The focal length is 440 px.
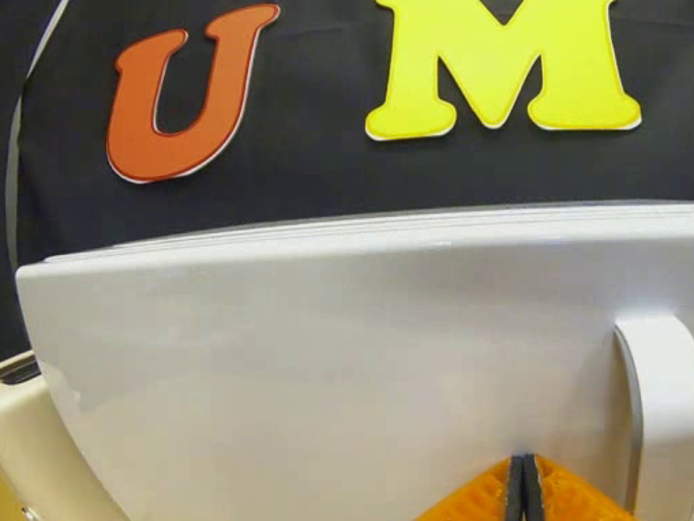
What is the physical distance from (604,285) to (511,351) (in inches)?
1.40

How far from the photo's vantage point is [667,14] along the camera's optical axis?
1.311 feet

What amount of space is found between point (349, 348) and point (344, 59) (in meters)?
0.534

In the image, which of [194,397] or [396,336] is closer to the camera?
[396,336]

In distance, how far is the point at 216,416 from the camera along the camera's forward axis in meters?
0.158

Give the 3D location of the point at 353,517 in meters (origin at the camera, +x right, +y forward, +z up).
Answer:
(-0.009, 0.149, -0.114)

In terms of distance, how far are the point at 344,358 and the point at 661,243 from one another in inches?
4.14

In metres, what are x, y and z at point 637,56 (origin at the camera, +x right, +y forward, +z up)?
(0.344, 0.422, 0.321)

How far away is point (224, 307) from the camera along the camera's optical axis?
0.485ft

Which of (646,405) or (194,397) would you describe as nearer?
(646,405)

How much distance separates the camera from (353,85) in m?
0.545

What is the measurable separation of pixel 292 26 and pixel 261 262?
0.582m

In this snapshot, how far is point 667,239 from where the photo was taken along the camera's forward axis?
99 millimetres

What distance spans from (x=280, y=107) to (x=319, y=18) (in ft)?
0.534

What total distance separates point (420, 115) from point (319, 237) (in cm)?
43.9

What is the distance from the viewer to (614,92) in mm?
436

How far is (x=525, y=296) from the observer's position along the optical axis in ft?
0.379

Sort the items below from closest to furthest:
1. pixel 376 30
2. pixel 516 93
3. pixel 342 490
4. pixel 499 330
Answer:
pixel 499 330, pixel 342 490, pixel 516 93, pixel 376 30

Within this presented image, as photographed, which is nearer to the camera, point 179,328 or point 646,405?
point 646,405

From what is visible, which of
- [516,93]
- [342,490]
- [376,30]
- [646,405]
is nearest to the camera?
[646,405]

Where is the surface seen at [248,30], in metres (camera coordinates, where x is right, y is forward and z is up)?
(-0.195, 0.586, 0.387)

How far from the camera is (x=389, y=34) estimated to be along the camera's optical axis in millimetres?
531

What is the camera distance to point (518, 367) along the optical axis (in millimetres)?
119
